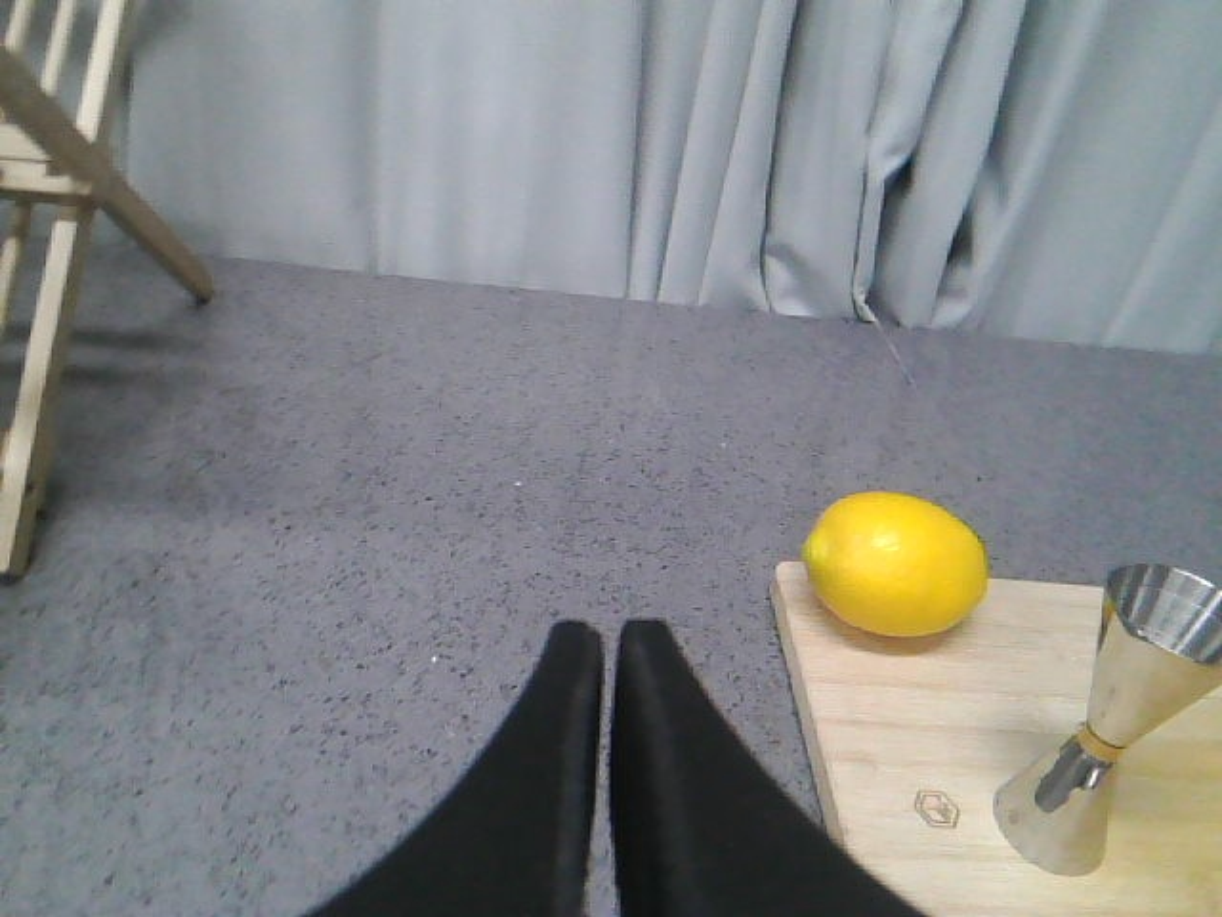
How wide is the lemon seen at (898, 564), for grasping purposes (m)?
Around 0.080m
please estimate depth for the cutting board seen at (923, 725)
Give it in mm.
Around 402mm
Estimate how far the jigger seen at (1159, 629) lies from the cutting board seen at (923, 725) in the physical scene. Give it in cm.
Around 11.1cm
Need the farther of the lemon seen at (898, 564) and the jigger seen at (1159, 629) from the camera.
The lemon
